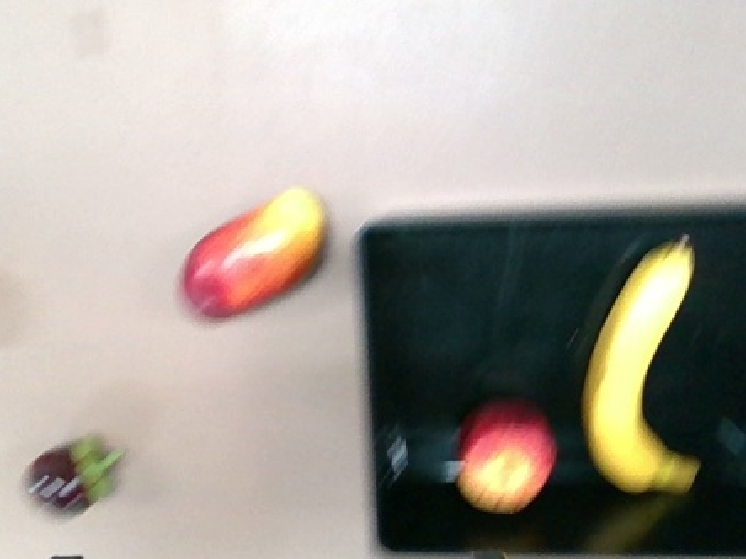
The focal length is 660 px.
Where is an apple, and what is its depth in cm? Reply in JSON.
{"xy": [507, 436], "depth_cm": 46.7}
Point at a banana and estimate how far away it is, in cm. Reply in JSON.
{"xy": [630, 457], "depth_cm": 48.8}
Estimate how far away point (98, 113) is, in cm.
49.0
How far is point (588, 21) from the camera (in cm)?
43.1
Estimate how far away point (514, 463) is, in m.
0.466
